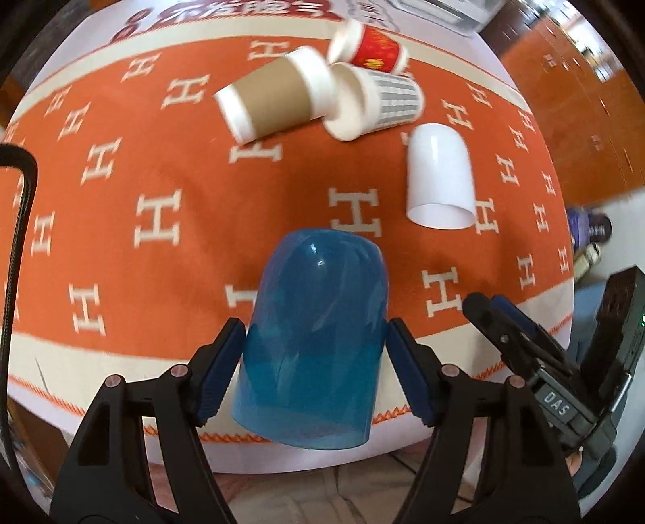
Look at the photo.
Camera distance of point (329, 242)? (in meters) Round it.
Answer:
0.11
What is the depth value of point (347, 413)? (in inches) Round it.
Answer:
4
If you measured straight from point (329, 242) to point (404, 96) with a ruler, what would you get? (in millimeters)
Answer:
175
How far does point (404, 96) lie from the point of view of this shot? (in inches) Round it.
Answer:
7
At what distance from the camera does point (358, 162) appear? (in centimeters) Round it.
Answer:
23
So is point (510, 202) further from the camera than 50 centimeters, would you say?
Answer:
no
